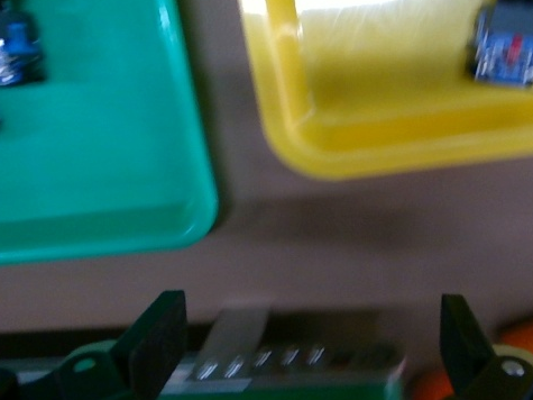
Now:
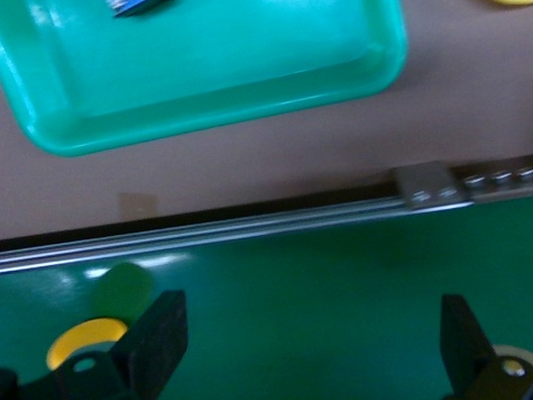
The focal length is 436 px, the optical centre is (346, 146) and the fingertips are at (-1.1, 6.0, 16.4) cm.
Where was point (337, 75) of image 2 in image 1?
[153, 220]
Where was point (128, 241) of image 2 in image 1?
out of view
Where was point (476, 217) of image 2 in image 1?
out of view
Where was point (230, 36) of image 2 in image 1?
[53, 167]
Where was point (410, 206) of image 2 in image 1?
[193, 379]
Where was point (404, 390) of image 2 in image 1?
out of view
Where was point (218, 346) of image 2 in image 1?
out of view
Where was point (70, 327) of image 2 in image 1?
out of view
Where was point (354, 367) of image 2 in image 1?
out of view
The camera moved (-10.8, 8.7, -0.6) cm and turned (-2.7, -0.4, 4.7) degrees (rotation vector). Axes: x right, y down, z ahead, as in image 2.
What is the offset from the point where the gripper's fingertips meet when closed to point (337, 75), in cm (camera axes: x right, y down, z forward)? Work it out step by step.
Same point in image 1: (153, 220)
Lens distortion: small
With the camera's turn undone = (153, 220) rotated by (2.7, 0.4, -4.7) degrees = (164, 214)
Shift in x = 164 - 337 = -173 px
Pixels from centre = 164 - 346 = -182 px
Depth = (focal length * move right - pixels from centre * move ahead) / shift = (436 * (-10.8) - (-182) * (-0.6)) / (-173) = (-4708.8 - 109.2) / (-173) = -4818 / (-173) = 27.8 cm
Right of the camera = (x - centre x) * depth / focal length = (337 - 346) * 27.8 / 436 = -0.6 cm
Down from the camera = (y - centre y) * depth / focal length = (75 - 146) * 27.8 / 436 = -4.5 cm
From the fingertips = (right, down, depth) - fingertips = (-0.6, -4.5, 27.8) - (-1.1, 6.0, 16.4) = (0.5, -10.5, 11.4) cm
Between the fingers? no
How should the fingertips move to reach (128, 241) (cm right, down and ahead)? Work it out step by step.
Same point in image 1: out of view, so can't triangulate
Depth ≈ 26.6 cm
Right of the camera = (x - centre x) * depth / focal length = (128 - 346) * 26.6 / 436 = -13.3 cm
Down from the camera = (y - centre y) * depth / focal length = (241 - 146) * 26.6 / 436 = 5.8 cm
From the fingertips = (right, down, depth) - fingertips = (-13.3, 5.8, 26.6) - (-1.1, 6.0, 16.4) = (-12.2, -0.2, 10.2) cm
Between the fingers? no
